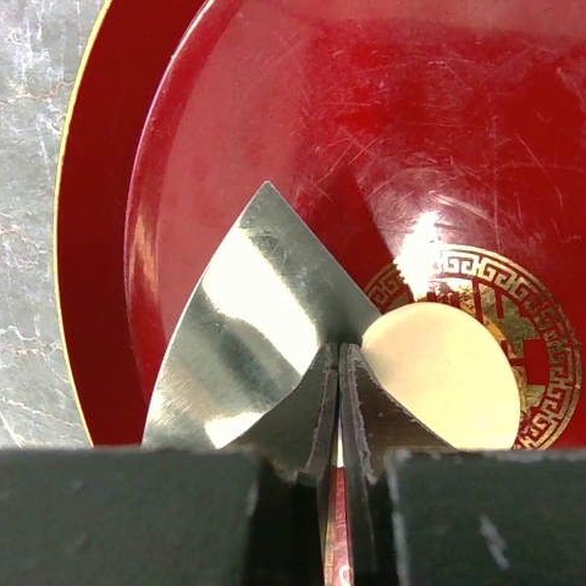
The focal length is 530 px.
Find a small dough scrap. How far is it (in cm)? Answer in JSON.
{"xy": [432, 353], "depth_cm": 14.6}
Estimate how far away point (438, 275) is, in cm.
15.2
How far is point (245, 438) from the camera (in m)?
0.083
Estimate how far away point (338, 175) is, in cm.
16.0
